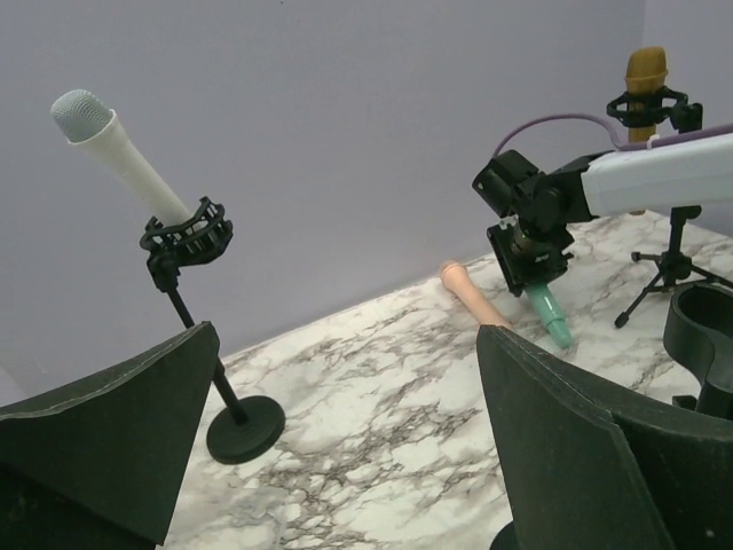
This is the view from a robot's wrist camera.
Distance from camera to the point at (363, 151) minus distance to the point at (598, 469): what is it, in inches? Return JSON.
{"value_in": 25.8}
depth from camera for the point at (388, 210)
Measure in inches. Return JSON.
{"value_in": 31.1}
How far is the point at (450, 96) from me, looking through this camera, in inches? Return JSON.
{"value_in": 29.1}
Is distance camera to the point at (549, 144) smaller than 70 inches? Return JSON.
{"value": true}
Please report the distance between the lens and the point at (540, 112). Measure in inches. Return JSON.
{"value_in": 31.8}
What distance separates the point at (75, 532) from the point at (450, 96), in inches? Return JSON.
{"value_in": 30.4}
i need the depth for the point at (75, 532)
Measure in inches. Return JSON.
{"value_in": 3.0}
